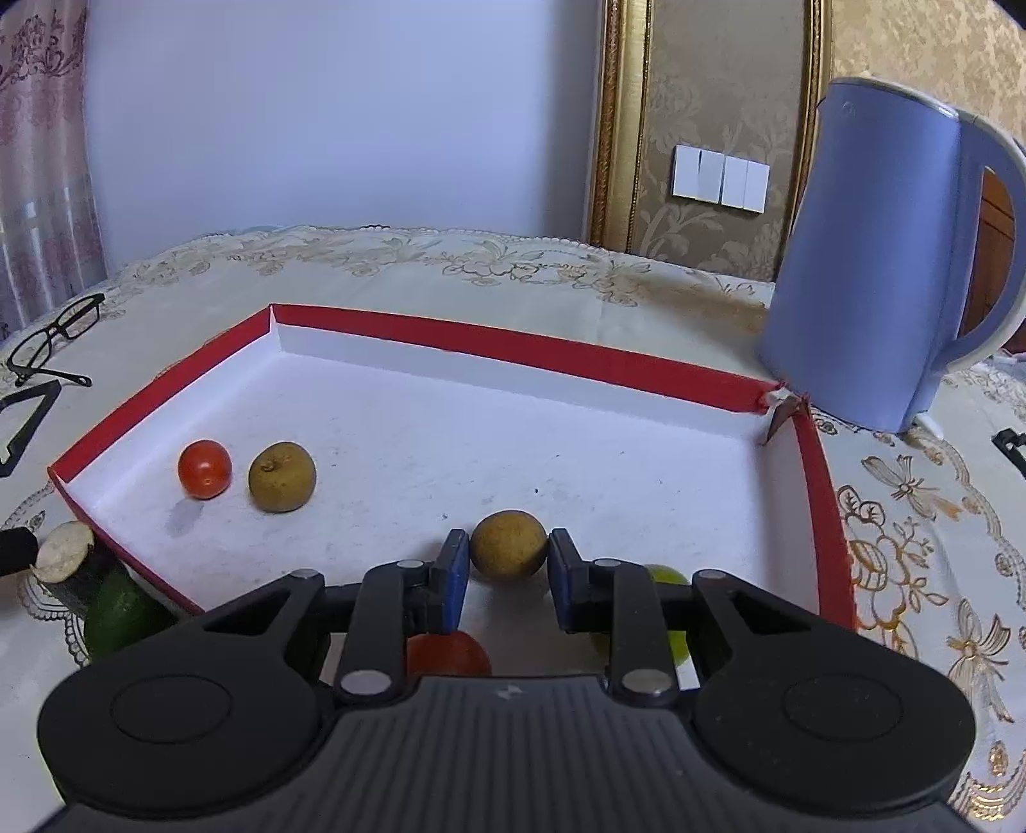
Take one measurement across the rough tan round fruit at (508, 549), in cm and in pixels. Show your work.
True size ~ 2.2 cm
Edges: (508, 510), (508, 582)
Size in the image = 582 - 510 = 72 px
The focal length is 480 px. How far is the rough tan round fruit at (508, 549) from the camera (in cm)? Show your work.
Depth = focal length * true size / size in the image = 480 * 2.2 / 72 = 14.7 cm
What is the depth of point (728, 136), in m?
0.618
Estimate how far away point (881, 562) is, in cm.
16.6
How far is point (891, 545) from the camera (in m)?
0.173
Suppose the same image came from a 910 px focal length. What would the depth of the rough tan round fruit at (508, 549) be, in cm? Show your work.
Depth = focal length * true size / size in the image = 910 * 2.2 / 72 = 27.8 cm
